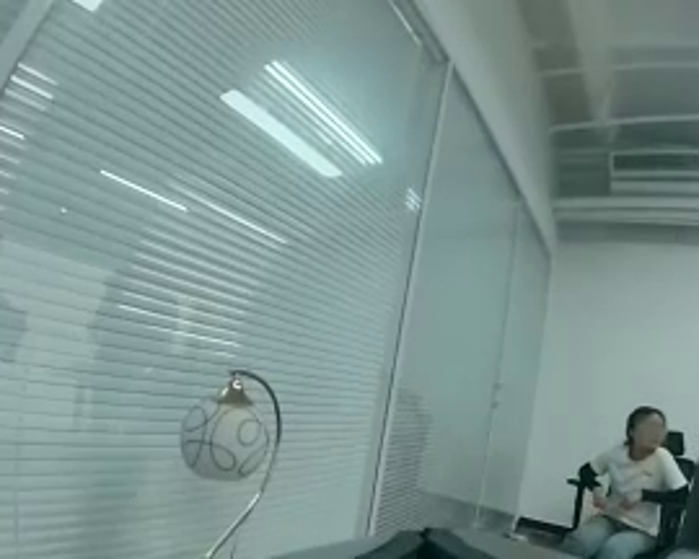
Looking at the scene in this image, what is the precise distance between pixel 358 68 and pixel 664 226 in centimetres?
296.4

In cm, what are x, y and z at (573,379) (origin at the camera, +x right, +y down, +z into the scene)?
(168.3, 73.8, 256.7)

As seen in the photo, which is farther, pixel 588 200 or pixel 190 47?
pixel 588 200

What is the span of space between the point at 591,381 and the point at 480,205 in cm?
181.4

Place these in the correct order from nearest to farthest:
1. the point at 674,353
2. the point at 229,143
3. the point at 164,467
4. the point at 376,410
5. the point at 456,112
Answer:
the point at 164,467 → the point at 229,143 → the point at 376,410 → the point at 456,112 → the point at 674,353

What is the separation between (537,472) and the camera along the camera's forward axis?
8.095ft

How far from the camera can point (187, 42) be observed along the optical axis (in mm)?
673

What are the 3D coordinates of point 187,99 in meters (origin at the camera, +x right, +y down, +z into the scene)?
(-0.296, -0.325, 0.684)

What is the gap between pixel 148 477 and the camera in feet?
1.990

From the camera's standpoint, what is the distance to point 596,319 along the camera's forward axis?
2.630 meters

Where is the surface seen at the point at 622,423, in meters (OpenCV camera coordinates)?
(1.975, 1.030, 2.278)

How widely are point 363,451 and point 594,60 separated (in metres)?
2.775

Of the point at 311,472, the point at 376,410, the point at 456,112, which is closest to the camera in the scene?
the point at 311,472

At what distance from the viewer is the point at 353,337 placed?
1.035m

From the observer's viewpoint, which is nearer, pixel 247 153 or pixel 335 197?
pixel 247 153

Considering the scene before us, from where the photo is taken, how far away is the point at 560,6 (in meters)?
2.069

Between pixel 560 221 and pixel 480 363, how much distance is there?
1.944 metres

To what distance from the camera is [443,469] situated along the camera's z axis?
1430 mm

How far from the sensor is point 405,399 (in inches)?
47.81

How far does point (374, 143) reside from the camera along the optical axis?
43.58 inches

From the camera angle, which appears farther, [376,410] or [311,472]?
[376,410]

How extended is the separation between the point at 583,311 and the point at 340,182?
256.0 cm

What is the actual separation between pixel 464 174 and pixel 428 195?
1.207 feet
